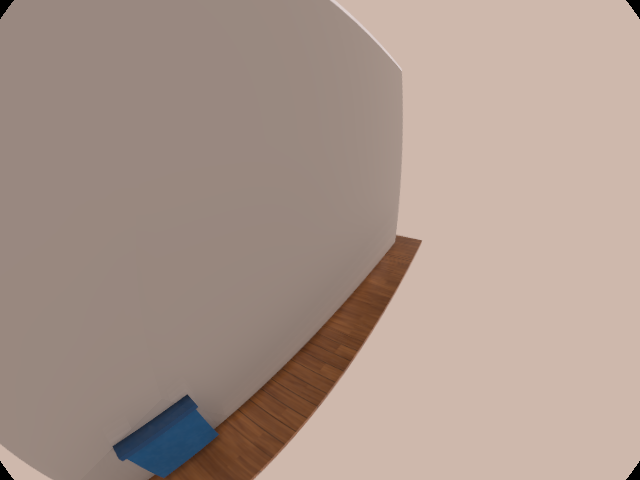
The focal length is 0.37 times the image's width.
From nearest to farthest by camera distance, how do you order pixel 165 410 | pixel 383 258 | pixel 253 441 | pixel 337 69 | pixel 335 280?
pixel 165 410 → pixel 253 441 → pixel 337 69 → pixel 335 280 → pixel 383 258

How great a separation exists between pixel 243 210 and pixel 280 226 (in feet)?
1.038

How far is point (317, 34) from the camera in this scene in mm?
1228

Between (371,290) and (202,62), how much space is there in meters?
2.721

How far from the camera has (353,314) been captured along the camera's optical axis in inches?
93.50

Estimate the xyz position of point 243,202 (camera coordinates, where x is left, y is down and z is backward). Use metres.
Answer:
(0.386, -0.189, -1.130)

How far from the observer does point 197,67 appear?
27.68 inches

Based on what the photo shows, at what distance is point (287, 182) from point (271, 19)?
1.030 m

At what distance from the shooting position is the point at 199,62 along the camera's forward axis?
0.700 m

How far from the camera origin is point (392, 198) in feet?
11.205

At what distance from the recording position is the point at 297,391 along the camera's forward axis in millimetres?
1525

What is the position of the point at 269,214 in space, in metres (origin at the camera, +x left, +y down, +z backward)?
(0.288, -0.145, -1.310)

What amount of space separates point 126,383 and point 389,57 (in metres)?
4.032

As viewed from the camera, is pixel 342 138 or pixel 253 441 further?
pixel 342 138

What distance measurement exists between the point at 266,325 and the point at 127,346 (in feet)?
3.036

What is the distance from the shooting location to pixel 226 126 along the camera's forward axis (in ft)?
3.049

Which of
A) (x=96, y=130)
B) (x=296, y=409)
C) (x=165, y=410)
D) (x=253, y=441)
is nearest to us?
(x=96, y=130)

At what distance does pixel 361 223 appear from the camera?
8.260ft

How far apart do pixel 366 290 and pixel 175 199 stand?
2401 millimetres

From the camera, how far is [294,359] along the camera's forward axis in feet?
6.001

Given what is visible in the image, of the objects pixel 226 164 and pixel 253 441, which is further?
pixel 253 441

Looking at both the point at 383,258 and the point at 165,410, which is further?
the point at 383,258

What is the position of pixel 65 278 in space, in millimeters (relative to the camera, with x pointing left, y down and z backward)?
(874, 132, -452)
